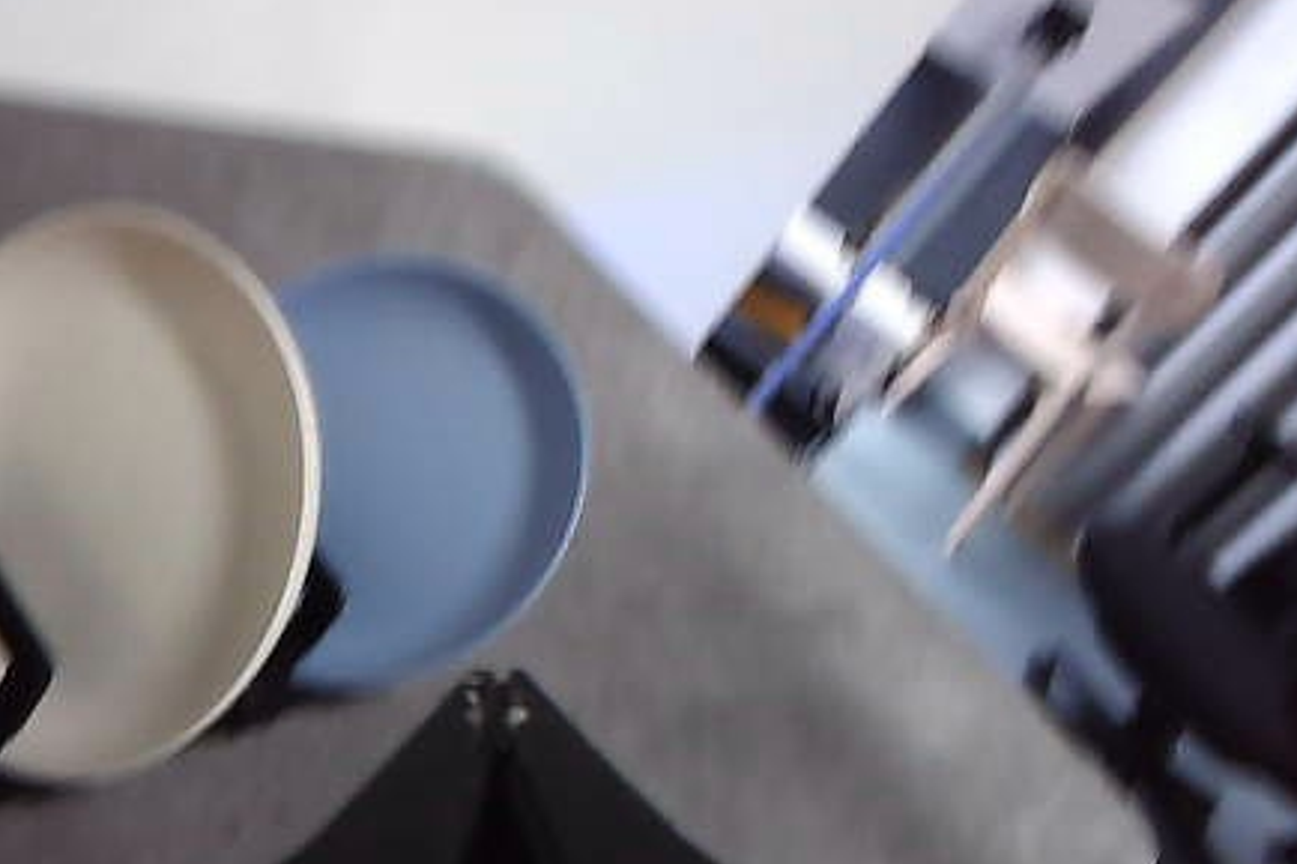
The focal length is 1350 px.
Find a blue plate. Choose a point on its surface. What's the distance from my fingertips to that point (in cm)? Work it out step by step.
Where the fingertips would meet: pixel (493, 718), depth ≈ 13.3 cm
Blue plate: pixel (443, 381), depth ≈ 60.5 cm
Ahead = object depth − fingertip depth = 60.5 − 13.3 = 47.2 cm
Right of the fingertips ≈ -2.3 cm
Down from the fingertips ≈ -5.5 cm
Straight-line distance = √(ahead² + right² + down²) = √(47.2² + (-2.3)² + (-5.5)²) = 47.6 cm
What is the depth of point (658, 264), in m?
1.499
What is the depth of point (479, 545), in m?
0.580
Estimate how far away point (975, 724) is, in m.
0.899
